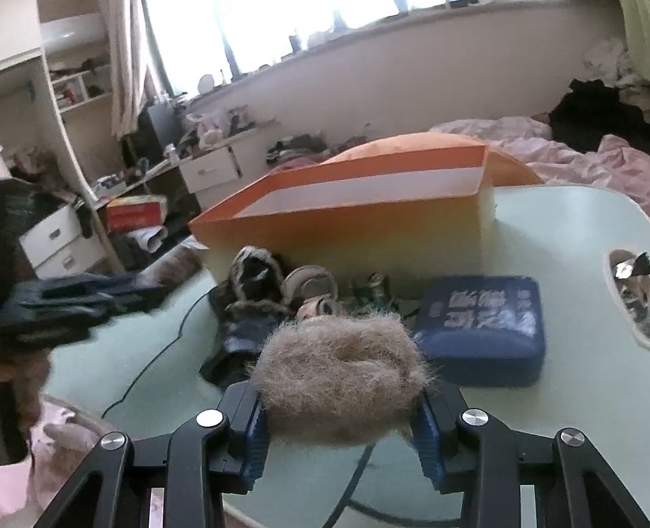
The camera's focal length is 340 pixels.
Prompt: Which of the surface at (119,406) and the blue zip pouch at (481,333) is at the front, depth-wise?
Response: The nearer one is the blue zip pouch at (481,333).

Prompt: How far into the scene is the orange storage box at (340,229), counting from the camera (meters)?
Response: Estimated at 0.21 m.

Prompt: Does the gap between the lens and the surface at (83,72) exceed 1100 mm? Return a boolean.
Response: true

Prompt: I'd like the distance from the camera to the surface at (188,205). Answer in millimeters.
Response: Approximately 1816 mm.

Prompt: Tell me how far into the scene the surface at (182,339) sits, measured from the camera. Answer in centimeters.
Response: 25 cm.

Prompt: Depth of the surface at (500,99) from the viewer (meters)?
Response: About 1.16 m.

